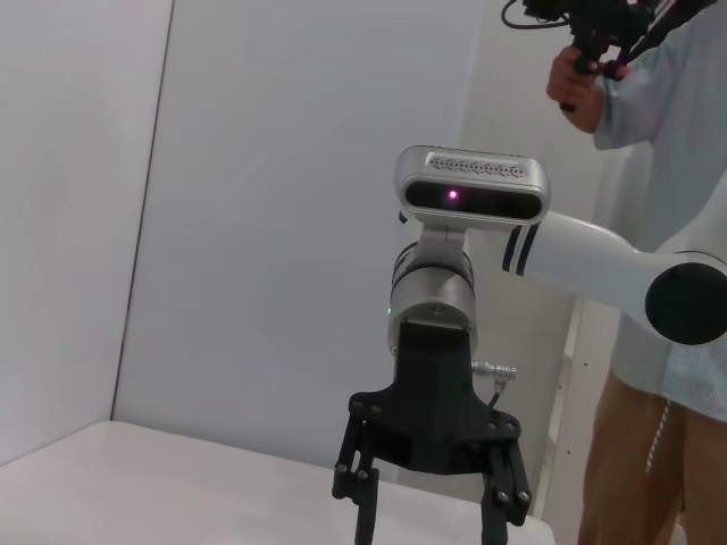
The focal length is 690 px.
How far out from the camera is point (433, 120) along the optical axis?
847 millimetres

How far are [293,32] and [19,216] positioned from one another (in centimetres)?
38.9

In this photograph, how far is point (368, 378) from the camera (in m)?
0.882

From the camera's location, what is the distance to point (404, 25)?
0.838 meters

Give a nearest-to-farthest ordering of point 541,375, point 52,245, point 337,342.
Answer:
point 52,245, point 337,342, point 541,375

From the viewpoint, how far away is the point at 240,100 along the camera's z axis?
86.4 cm

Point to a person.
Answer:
[671, 226]

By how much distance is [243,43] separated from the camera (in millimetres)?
856

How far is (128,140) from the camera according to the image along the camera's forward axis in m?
0.829

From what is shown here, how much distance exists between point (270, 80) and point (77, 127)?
0.794ft

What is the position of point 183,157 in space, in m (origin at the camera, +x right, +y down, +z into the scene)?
(-0.218, -0.150, 0.878)

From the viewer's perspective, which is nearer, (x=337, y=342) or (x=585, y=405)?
(x=337, y=342)

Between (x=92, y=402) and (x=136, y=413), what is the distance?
66 mm

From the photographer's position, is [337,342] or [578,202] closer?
[337,342]

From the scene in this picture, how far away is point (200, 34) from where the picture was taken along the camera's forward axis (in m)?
0.861

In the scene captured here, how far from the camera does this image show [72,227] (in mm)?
753

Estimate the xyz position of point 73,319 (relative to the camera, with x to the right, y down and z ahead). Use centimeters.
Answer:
(-32.1, 5.0, 79.3)

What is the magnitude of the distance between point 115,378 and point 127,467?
177mm
